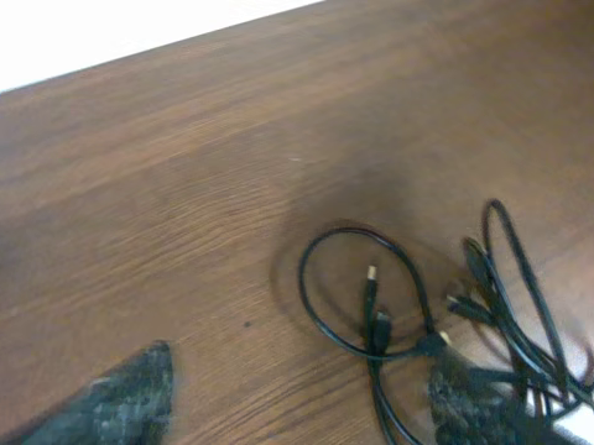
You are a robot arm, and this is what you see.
1. Which one's further back, pixel 282,352 or pixel 402,121?
pixel 402,121
2. Tell me the distance from the viewpoint to pixel 38,303. In cm, please.
about 33.5 centimeters
3. Give me the range from the camera to pixel 213,299. In cm, please.
about 34.7 centimeters
4. Along the viewing direction, how far away is pixel 110,90 (cm)?
about 43.0 centimeters
